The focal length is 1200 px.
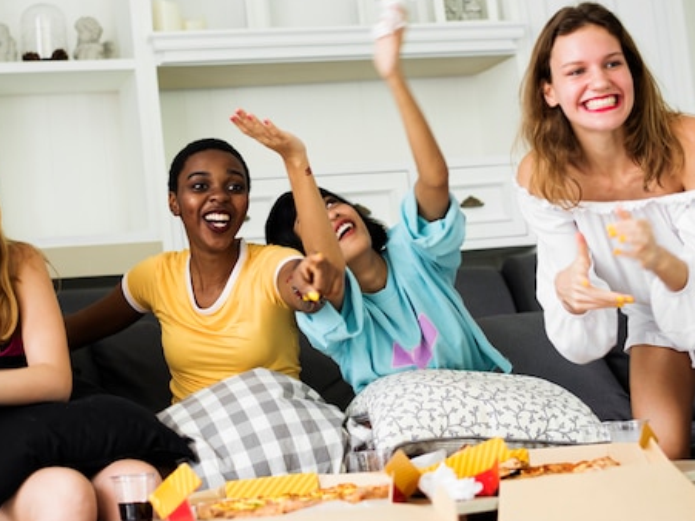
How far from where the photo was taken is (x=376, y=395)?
2.12 m

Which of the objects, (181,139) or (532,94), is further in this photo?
(181,139)

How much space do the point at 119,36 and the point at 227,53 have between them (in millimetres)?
375

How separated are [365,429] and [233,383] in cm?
25

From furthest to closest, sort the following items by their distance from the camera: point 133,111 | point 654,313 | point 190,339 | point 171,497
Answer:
point 133,111
point 190,339
point 654,313
point 171,497

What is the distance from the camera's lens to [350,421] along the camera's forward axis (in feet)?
7.11

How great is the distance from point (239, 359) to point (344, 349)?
0.72 ft

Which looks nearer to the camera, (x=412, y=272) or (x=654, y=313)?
(x=654, y=313)

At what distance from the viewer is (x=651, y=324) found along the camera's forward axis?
217 centimetres

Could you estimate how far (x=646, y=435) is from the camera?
1.56 meters

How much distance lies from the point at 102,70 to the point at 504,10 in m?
1.25

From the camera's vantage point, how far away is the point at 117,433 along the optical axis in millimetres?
1909

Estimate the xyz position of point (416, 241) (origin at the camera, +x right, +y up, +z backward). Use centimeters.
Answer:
(14, 4, -242)

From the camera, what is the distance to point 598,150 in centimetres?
214

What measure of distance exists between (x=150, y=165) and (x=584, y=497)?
215 centimetres

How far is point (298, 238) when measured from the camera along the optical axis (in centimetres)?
257

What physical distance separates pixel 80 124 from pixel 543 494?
101 inches

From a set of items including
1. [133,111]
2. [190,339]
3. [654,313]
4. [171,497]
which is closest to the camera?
[171,497]

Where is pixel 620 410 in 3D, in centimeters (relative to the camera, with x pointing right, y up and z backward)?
(59, -32, -260)

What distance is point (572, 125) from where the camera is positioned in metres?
2.20

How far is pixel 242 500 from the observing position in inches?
59.0

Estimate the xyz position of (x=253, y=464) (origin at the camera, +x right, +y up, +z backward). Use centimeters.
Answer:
(-16, -34, -200)
